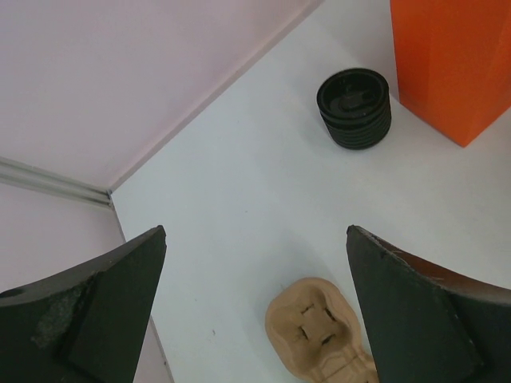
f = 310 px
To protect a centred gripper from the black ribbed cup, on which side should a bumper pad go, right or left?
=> right
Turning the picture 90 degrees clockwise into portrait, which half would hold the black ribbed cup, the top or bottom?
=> bottom
